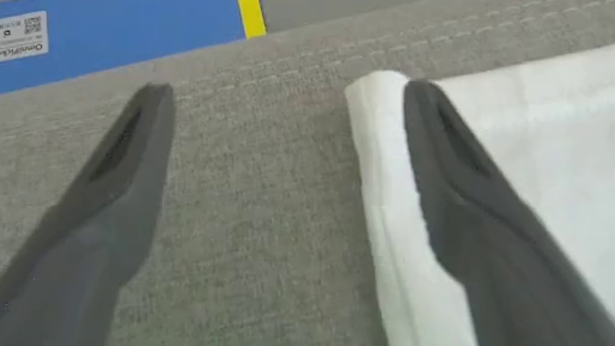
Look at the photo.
[INFO] the point at (336,341) observed depth: 138 mm.
[INFO] range the point at (357,188) to the point at (275,331): 37 mm.
[INFO] the point at (275,331) distance to camera: 138 mm.
[INFO] the point at (225,86) observed depth: 158 mm.
